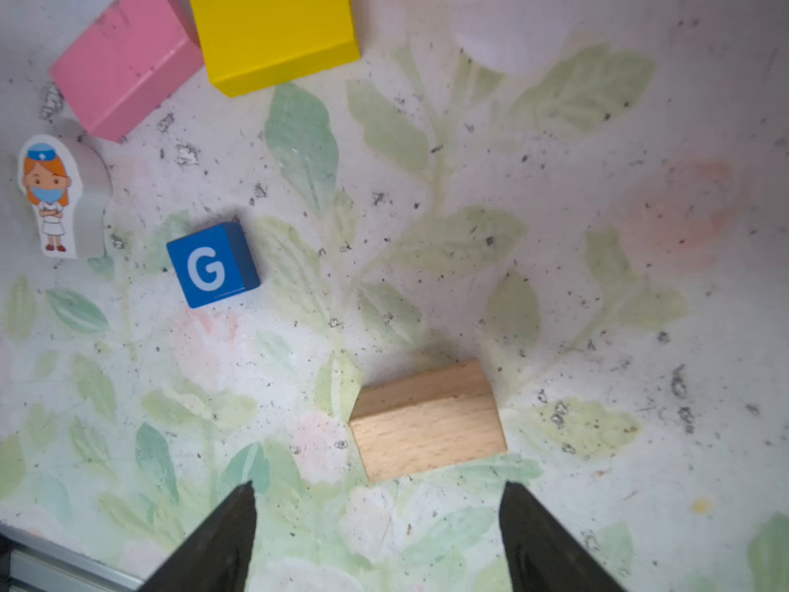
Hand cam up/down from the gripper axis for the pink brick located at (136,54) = up
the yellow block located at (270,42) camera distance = 12.8 centimetres
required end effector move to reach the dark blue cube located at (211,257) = left: 7.2 centimetres, up: 4.2 centimetres, forward: 8.0 centimetres
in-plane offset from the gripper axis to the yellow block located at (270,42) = left: 3.9 centimetres, up: 11.7 centimetres
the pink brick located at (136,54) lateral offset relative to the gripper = left: 9.6 centimetres
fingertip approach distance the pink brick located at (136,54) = 10.4 centimetres
